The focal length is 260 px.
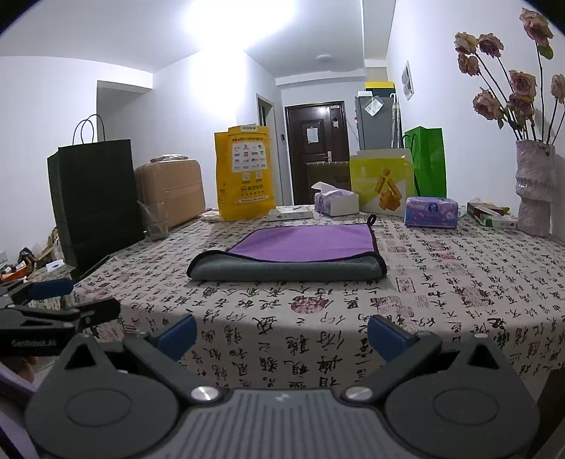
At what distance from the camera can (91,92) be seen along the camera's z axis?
198.6cm

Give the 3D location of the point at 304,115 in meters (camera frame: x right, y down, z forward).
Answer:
(0.399, -2.757, 4.669)

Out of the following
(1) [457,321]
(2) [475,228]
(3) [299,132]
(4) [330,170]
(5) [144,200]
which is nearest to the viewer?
(1) [457,321]

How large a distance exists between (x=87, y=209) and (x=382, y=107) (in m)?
3.342

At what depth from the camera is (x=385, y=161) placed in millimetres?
683

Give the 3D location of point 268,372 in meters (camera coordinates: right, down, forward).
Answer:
(-0.018, 0.136, 0.283)

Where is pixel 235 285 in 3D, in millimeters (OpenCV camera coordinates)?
(-70, 44, 373)

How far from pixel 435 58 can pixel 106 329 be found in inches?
79.14

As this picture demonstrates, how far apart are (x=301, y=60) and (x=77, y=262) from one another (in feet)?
14.562

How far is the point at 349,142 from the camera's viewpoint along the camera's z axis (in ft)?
15.136

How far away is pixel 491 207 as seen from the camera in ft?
1.972

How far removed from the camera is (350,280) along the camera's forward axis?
35.2 centimetres

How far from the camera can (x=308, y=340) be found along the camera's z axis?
0.845 ft

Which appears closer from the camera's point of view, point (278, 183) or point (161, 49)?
point (161, 49)

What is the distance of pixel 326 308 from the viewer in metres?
0.291

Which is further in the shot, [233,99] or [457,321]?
[233,99]

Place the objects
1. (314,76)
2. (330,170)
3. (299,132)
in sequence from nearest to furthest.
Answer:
(330,170)
(314,76)
(299,132)

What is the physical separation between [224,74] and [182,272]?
3295mm

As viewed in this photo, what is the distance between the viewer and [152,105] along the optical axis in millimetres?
3041

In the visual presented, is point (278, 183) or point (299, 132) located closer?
point (278, 183)

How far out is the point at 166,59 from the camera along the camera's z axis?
2.626 m

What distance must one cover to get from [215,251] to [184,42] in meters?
3.477

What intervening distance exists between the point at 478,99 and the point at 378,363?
23.44 inches
